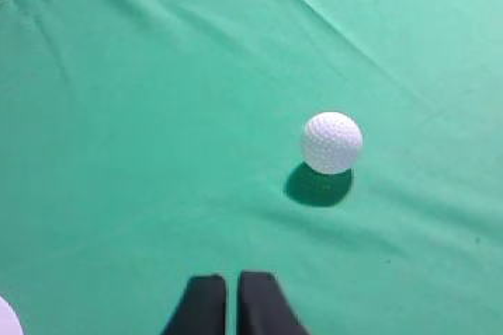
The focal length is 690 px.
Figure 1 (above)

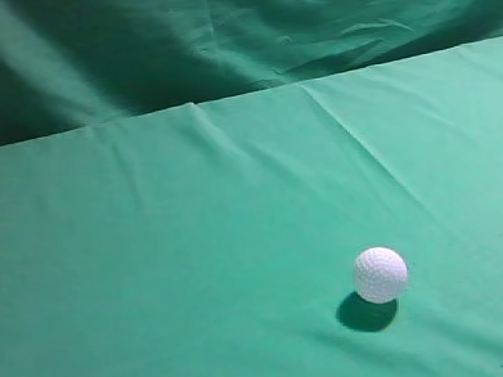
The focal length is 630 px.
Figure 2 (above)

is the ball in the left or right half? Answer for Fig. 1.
right
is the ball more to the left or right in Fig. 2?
right
